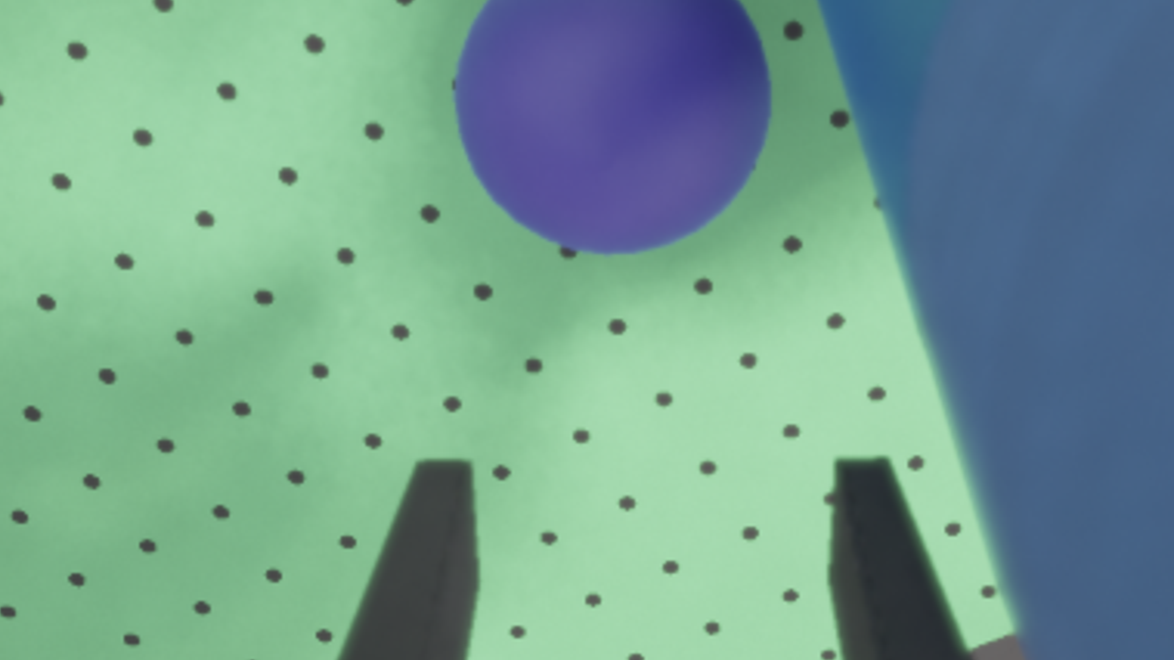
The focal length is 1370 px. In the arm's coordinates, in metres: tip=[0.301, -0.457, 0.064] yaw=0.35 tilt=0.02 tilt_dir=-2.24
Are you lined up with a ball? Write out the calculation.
Ball: pixel (611, 97)
Going straight down, the gripper lands at: (662, 224)
Offset right in the image ~ -0.006 m
Offset up in the image ~ 0.018 m
Image right, in the arm's axes = (cos(yaw), sin(yaw)) = (cos(0.35), sin(0.35)) = (0.939, 0.343)
Image up, in the arm's axes = (-sin(yaw), cos(yaw)) = (-0.343, 0.939)
Move = offset right * image right + offset up * image up = -0.006 * (0.939, 0.343) + 0.018 * (-0.343, 0.939) = (-0.012, 0.015) m
Target = tip + move = (0.301, -0.457) + (-0.012, 0.015) = (0.289, -0.442) m
Length of the move = sqrt((-0.012)**2 + 0.015**2) = 0.019 m
Lined up (within 0.02 m)? 0.019 < 0.02, so yes
